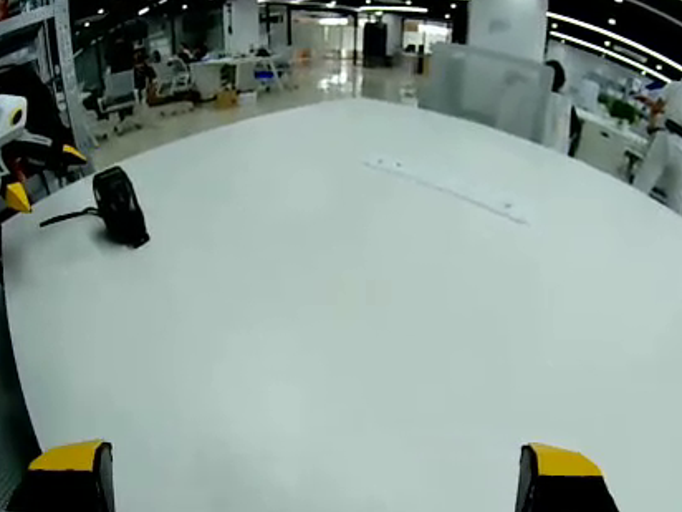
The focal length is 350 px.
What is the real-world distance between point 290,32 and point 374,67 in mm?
1585

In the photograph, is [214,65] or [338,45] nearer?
[214,65]

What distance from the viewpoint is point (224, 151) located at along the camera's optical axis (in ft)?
2.02

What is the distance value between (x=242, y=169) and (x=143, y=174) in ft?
0.62

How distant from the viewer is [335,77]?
16.467ft

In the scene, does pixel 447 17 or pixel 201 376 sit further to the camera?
pixel 447 17

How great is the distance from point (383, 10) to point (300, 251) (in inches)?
263.56

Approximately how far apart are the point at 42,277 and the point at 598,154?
277.1 centimetres

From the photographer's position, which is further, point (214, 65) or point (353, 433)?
point (214, 65)

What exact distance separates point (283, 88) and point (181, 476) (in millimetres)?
5293

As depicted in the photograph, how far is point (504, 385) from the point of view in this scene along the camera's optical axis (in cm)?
24.1

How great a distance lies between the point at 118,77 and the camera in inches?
139.47

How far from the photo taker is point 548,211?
489mm

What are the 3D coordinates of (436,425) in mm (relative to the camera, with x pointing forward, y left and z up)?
(215, -67, -115)

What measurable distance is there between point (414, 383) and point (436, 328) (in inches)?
2.39

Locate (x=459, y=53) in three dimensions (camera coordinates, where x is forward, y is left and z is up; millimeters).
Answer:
(1051, -430, 721)

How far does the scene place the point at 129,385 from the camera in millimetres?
219

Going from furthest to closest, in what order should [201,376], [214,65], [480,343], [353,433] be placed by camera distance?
[214,65] → [480,343] → [201,376] → [353,433]

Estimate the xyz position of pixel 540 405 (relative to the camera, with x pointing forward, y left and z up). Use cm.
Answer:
(22.5, -15.9, -11.3)

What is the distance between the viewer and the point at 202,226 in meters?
0.40

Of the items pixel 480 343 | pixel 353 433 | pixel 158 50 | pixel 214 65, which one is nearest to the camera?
pixel 353 433

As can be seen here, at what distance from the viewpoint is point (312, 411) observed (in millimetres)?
219

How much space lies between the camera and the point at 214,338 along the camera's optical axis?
10.41 inches
